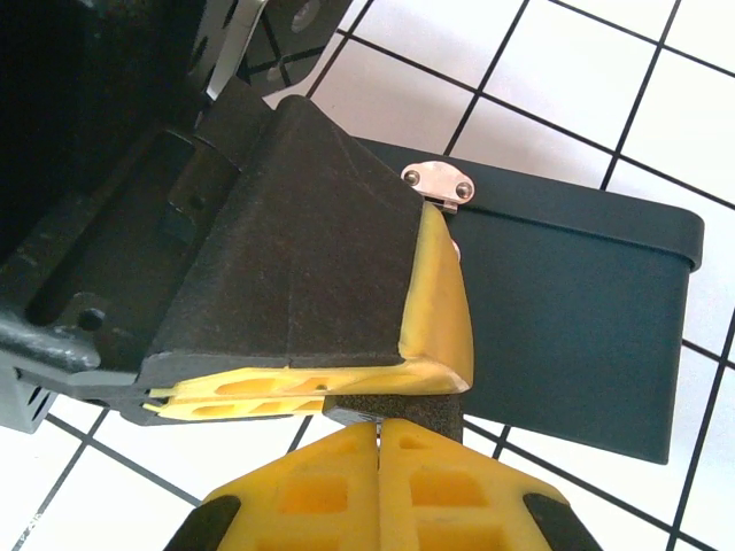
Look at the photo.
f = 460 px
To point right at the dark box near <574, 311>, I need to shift 5.9 cm to the right and 0.4 cm up.
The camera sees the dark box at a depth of 13.4 cm.
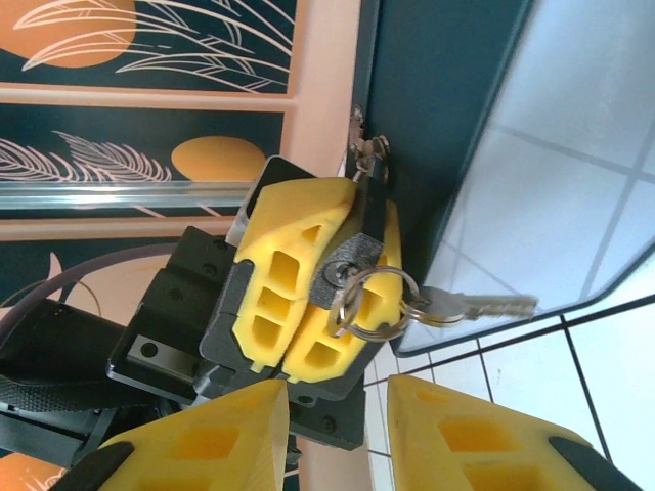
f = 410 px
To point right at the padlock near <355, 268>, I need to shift 0.6 cm to the right and 1.9 cm up.
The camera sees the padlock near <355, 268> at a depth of 11.0 cm.
